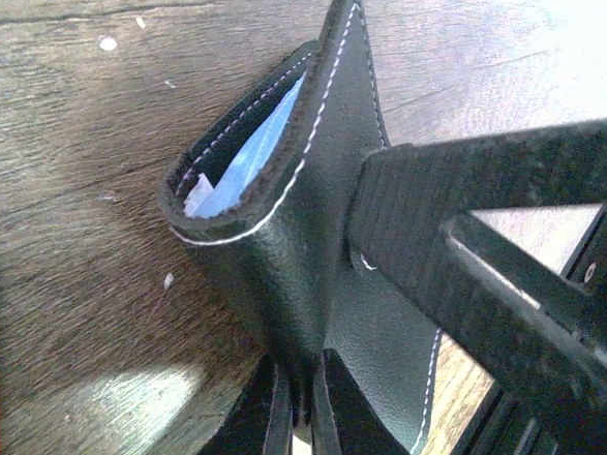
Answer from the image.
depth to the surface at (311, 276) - 6.7 centimeters.
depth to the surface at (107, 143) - 7.9 centimeters.
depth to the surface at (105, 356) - 7.9 centimeters.
